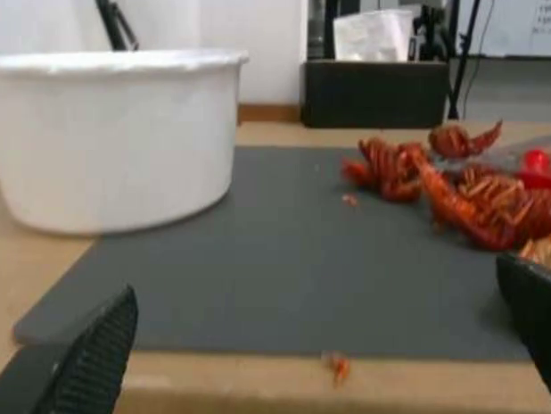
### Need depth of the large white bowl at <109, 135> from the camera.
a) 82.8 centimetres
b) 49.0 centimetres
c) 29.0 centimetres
c

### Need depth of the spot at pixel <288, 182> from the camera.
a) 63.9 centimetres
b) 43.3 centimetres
b

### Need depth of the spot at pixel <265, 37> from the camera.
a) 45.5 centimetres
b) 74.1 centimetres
b

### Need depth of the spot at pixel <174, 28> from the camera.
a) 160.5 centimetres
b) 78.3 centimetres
b

